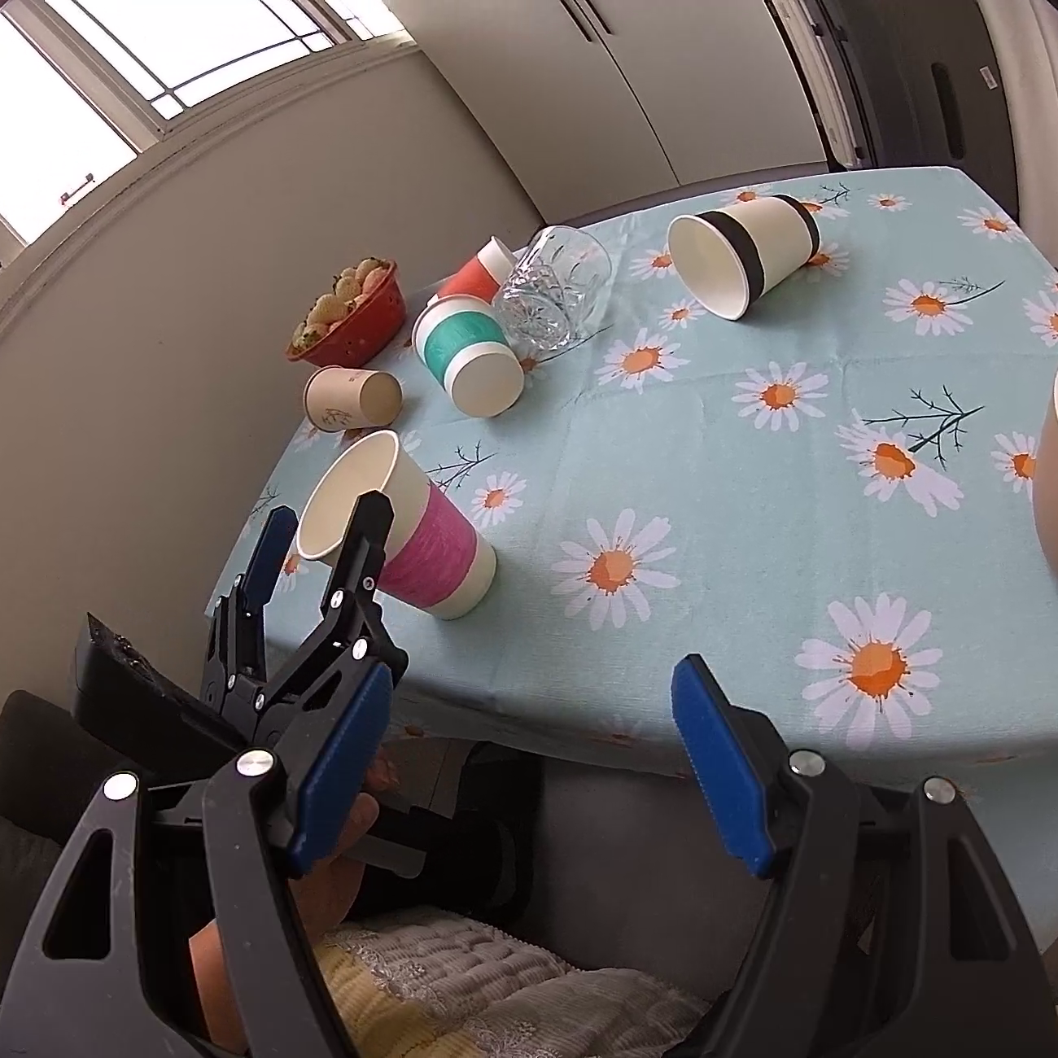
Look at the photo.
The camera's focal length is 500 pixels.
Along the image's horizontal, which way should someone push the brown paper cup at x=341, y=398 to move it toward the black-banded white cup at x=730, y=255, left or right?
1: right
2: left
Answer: 1
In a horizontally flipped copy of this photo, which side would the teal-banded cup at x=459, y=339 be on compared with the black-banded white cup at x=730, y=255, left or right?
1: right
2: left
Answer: 1
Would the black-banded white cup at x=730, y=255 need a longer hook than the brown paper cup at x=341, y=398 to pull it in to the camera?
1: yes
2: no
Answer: 2
